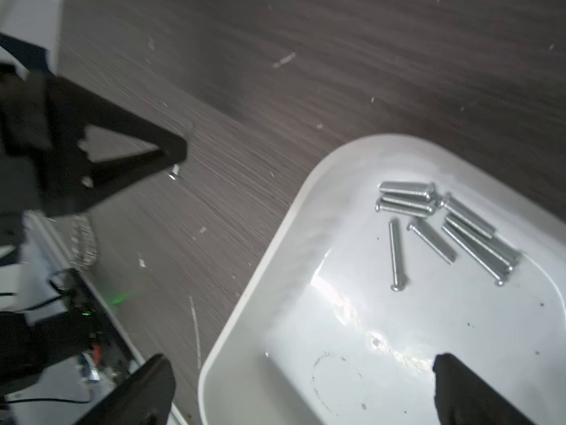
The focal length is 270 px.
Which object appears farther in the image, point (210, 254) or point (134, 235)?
point (134, 235)

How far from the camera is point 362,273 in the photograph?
0.195m

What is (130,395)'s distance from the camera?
0.255 ft

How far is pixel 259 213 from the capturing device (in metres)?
0.250

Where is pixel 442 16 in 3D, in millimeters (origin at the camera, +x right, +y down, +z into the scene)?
(98, -112, 156)

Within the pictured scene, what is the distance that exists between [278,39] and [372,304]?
8.28 inches

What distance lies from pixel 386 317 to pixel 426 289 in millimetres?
35

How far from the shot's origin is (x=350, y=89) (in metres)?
0.193

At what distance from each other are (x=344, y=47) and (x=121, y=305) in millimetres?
414

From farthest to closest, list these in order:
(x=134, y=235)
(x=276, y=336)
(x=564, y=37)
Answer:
(x=134, y=235)
(x=276, y=336)
(x=564, y=37)

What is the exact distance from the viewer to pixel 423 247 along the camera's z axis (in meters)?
0.169

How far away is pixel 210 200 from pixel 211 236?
35mm

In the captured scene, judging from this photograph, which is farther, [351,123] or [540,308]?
[351,123]

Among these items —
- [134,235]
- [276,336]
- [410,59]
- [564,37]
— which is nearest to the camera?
[564,37]

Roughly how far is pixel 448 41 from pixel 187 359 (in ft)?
1.229

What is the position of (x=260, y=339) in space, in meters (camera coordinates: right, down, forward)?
(-0.018, 0.103, 0.243)

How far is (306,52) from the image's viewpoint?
212 millimetres

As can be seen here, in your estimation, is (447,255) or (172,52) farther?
(172,52)

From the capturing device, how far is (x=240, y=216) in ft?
0.867

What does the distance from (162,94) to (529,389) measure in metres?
0.390

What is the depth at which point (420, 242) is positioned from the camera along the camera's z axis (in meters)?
0.170

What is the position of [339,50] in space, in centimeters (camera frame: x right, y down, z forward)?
(4.2, -11.1, 19.6)

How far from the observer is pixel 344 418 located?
0.694 ft
